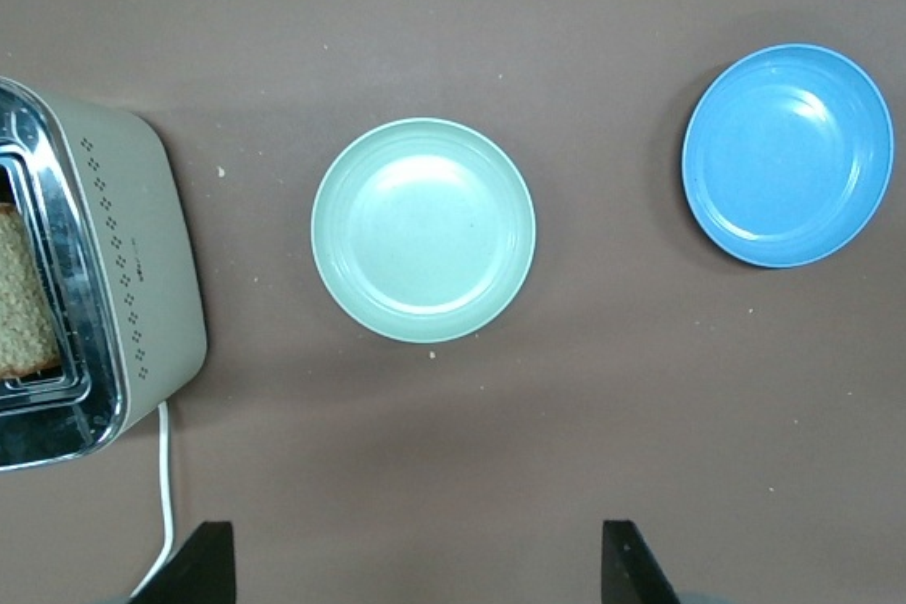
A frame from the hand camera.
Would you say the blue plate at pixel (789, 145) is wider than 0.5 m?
no
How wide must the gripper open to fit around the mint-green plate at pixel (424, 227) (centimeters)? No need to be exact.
20 cm
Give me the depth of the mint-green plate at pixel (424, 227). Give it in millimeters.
574 mm
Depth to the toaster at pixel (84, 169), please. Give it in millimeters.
402 mm
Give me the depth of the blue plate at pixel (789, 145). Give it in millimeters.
579 mm
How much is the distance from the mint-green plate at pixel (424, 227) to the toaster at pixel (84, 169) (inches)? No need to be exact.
11 in
